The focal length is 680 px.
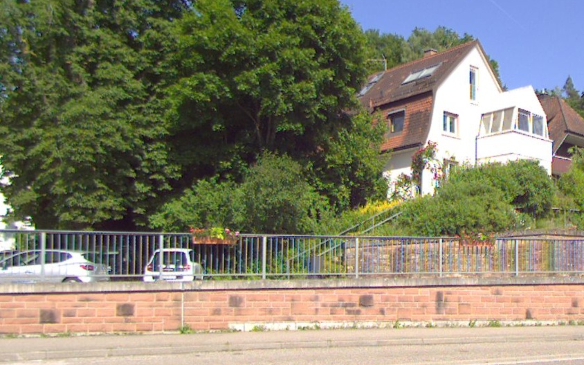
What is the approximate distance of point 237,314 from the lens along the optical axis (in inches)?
612

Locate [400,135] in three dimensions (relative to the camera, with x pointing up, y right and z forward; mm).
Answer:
(2333, 5562, 35026)

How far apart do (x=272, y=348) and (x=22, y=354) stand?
4016 millimetres

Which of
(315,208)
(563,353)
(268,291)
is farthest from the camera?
(315,208)

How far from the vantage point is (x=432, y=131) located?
3439cm

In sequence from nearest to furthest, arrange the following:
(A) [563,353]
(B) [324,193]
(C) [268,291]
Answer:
(A) [563,353] < (C) [268,291] < (B) [324,193]

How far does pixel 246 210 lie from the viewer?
27033 mm

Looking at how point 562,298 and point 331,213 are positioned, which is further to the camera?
point 331,213

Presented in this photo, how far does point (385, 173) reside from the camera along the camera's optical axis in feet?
117

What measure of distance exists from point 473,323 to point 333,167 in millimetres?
14382

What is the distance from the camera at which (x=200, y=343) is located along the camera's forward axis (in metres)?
12.5

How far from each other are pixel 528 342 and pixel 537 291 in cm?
498

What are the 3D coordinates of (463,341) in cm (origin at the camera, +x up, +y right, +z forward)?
(-307, 347, 1328)

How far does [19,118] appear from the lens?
31.2m

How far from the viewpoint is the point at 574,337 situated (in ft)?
45.8

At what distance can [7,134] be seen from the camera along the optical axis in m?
29.7

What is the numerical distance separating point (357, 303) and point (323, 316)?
0.93 m

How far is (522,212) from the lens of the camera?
2565 cm

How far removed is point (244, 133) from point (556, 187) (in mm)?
13761

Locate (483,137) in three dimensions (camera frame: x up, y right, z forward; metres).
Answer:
(2.35, 10.17, 35.69)

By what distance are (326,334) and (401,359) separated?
9.33 feet

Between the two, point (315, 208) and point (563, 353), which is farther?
point (315, 208)

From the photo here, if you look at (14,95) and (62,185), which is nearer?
(62,185)
